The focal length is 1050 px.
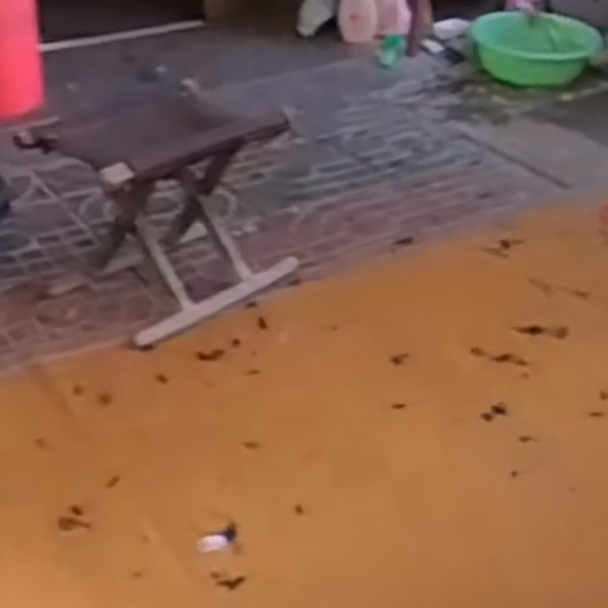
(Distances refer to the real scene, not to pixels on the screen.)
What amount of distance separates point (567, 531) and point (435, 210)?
0.889 metres

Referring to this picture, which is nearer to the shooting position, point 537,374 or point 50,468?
point 50,468

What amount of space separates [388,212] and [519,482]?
846mm

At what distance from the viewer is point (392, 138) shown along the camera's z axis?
2.541m

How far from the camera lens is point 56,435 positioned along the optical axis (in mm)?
1496

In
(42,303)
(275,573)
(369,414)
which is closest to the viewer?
(275,573)

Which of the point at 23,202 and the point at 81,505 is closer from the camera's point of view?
the point at 81,505

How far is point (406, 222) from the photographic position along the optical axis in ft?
6.944

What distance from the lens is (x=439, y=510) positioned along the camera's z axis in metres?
1.446

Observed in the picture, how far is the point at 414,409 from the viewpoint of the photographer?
159.1 centimetres

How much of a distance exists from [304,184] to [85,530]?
45.15 inches

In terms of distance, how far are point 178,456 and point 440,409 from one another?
40.2cm

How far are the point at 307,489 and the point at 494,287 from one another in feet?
2.201

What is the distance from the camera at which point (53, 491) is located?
54.98 inches

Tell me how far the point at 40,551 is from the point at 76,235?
35.73 inches

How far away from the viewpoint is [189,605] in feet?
4.013

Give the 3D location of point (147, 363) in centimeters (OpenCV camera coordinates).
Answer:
(-24.3, 9.3, 165.0)

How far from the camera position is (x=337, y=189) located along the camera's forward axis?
2.279 metres

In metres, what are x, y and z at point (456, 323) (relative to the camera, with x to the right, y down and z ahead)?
(0.260, 0.033, 1.782)

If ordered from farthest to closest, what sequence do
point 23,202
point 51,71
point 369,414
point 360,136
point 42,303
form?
1. point 51,71
2. point 360,136
3. point 23,202
4. point 42,303
5. point 369,414

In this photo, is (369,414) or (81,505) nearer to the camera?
(81,505)

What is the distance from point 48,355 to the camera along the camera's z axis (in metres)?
1.672

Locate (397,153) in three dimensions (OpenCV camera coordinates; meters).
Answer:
(0.217, -0.348, 2.434)
